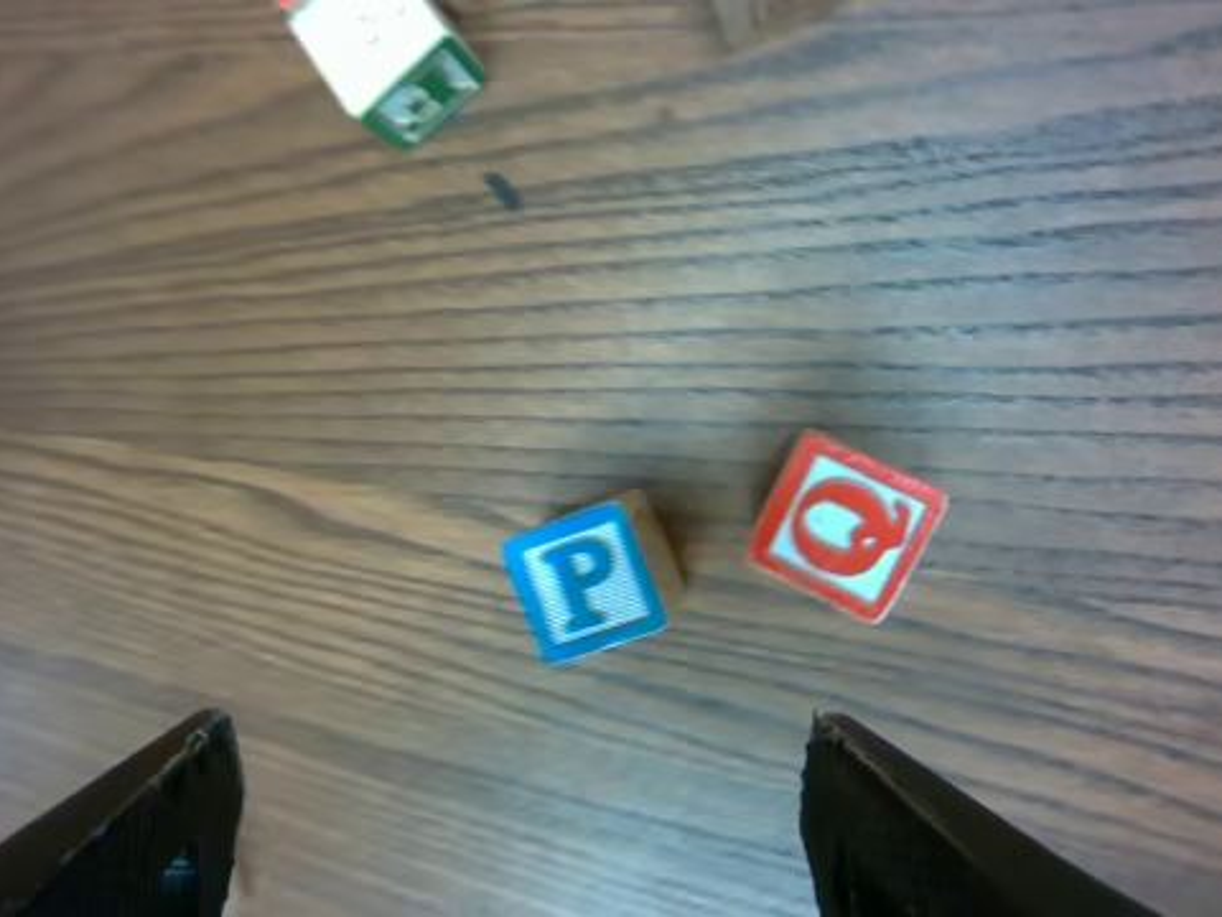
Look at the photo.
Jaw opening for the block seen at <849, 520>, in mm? That'd be about 29 mm.
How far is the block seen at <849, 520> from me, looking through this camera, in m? About 0.161 m from the camera.
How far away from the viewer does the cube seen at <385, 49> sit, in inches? 7.4 in.
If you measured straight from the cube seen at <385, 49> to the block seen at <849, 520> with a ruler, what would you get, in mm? Around 144 mm.
